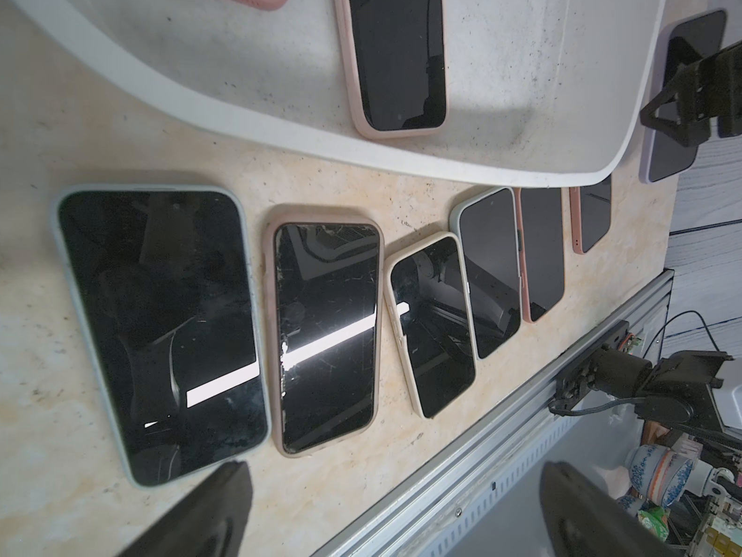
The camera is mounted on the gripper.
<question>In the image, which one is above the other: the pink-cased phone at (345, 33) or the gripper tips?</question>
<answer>The pink-cased phone at (345, 33) appears above the gripper tips in the image.</answer>
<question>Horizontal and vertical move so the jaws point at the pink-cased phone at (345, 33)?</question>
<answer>It needs 2.2cm to the left and 12.9cm up.</answer>
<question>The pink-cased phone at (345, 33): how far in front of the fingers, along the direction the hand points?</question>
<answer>About 15.4cm along the axis.</answer>
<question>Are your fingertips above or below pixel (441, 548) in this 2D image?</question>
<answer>In the 2D image, the fingertips are above pixel (441, 548).</answer>
